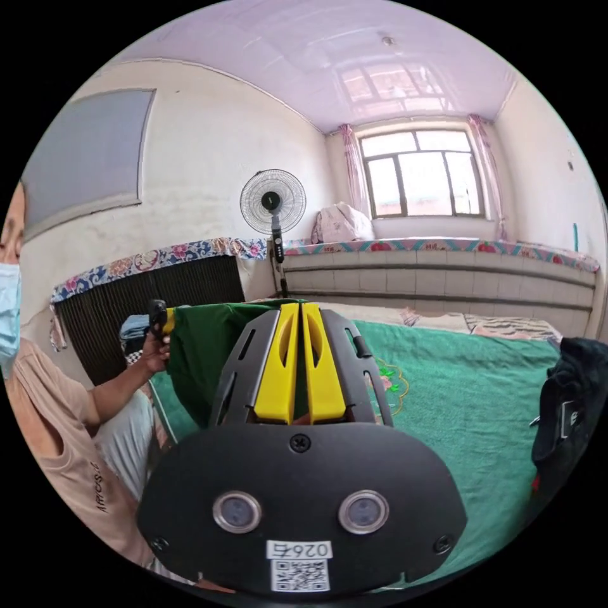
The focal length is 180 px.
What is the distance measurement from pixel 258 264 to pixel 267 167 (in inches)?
60.58

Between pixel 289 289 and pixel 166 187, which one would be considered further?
pixel 289 289

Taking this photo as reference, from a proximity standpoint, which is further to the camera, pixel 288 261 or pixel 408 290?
pixel 288 261

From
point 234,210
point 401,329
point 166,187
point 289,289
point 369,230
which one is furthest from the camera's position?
point 369,230

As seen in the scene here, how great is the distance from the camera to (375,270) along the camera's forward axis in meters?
1.678

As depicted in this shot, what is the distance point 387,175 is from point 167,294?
188.33 inches

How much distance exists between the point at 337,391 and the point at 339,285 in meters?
1.956

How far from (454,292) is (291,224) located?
5.382 feet

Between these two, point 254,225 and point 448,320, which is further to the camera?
point 254,225

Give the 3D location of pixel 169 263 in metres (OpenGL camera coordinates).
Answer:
(-1.099, 0.380, -1.188)

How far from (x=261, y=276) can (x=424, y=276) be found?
181.4 centimetres

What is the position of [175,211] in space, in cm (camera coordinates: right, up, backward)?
(-121.4, 92.6, -127.3)

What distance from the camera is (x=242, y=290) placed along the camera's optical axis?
1.822 meters

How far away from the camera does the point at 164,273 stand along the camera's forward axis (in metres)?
1.168

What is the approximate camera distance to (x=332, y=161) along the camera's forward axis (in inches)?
140.34

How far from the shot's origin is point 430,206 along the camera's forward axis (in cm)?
300.2

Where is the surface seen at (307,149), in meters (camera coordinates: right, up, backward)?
(0.072, 3.347, -2.851)

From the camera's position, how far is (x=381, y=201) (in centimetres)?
361.9

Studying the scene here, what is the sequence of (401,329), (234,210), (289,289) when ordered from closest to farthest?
(401,329), (234,210), (289,289)

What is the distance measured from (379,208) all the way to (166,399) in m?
4.865

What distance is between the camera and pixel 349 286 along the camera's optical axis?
1.898 metres

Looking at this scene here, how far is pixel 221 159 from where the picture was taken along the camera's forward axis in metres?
1.537

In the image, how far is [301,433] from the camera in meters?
0.048
